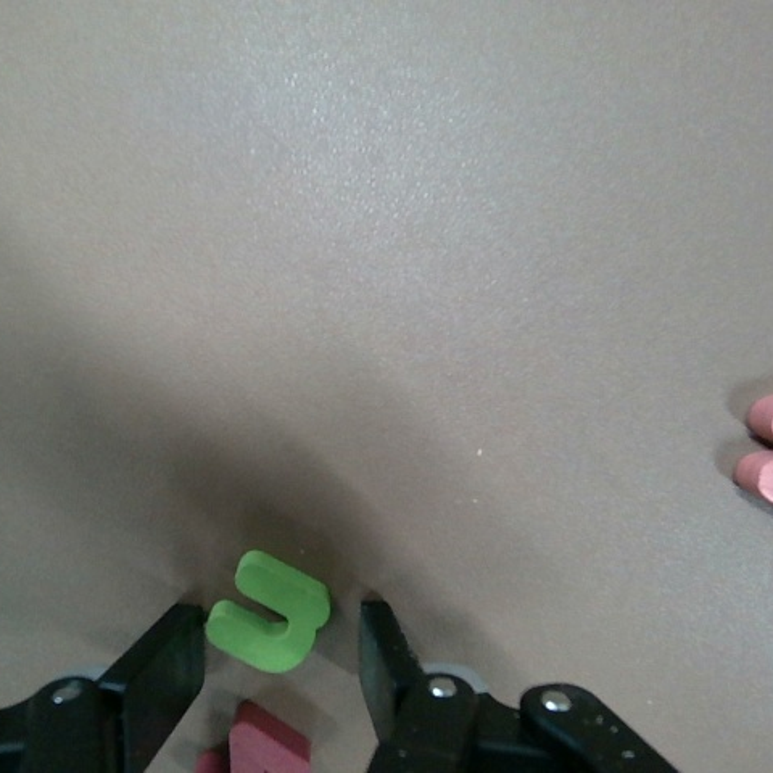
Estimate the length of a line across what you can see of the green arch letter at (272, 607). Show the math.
True span ≈ 2.6 cm
Endpoints: (243, 663), (295, 567)
Span in the image = √((295 - 243)² + (663 - 567)²) = 109 px
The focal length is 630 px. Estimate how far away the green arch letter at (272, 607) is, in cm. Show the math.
Distance from the camera = focal length × true span / span in the image = 630 × 2.6 / 109 = 15.0 cm
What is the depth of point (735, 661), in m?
0.16
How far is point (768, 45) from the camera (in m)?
0.14
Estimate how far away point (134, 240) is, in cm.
14.1
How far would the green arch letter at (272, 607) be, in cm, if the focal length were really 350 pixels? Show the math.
Distance from the camera = focal length × true span / span in the image = 350 × 2.6 / 109 = 8.3 cm
